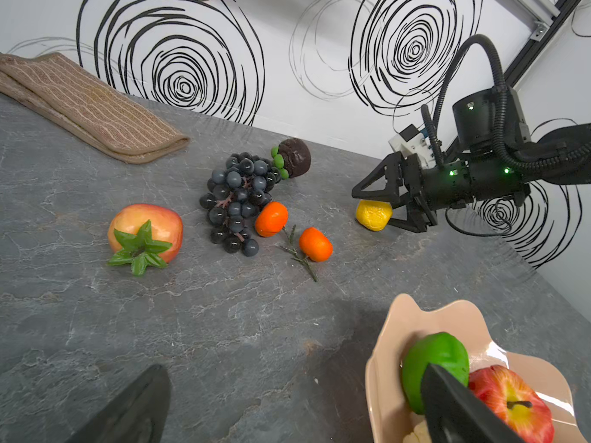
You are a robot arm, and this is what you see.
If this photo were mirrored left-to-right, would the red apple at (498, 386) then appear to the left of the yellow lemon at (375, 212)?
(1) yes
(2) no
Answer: (1)
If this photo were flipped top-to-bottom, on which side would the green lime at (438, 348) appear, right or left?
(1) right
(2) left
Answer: (1)
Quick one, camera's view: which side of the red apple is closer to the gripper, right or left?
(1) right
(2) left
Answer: (2)
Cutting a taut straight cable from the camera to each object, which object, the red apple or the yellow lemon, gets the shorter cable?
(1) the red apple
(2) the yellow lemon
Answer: (1)
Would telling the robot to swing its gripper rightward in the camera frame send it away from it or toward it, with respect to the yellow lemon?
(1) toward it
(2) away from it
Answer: (1)
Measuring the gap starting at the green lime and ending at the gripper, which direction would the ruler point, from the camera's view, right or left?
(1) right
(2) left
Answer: (2)
